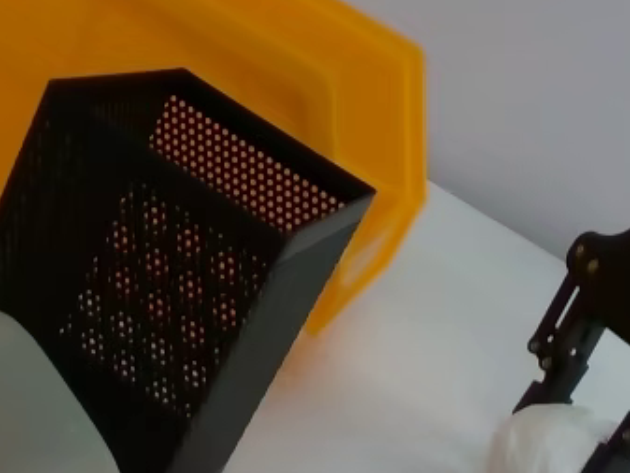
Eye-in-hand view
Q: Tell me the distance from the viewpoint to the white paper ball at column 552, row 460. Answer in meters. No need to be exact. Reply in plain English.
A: The distance from the camera to the white paper ball at column 552, row 460 is 0.41 m.
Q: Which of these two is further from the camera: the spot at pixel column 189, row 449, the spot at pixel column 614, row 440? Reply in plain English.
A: Between the spot at pixel column 189, row 449 and the spot at pixel column 614, row 440, the greater distance from the camera belongs to the spot at pixel column 614, row 440.
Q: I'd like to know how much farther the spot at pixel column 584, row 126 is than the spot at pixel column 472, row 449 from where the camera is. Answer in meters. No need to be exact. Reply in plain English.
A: The distance from the camera to the spot at pixel column 584, row 126 minus the distance to the spot at pixel column 472, row 449 comes out to 0.34 m.
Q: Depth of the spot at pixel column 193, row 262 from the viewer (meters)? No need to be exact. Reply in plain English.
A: From the lens, the spot at pixel column 193, row 262 is about 0.28 m away.
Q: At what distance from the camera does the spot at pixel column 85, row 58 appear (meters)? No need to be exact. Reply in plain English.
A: The estimated depth of the spot at pixel column 85, row 58 from the camera is 0.41 m.
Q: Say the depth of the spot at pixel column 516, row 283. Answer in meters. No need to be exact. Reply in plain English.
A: In this image, the depth of the spot at pixel column 516, row 283 is roughly 0.68 m.
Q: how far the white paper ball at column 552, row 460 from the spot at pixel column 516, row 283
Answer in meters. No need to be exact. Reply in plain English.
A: A string stretched from the white paper ball at column 552, row 460 to the spot at pixel column 516, row 283 would measure 0.28 m.
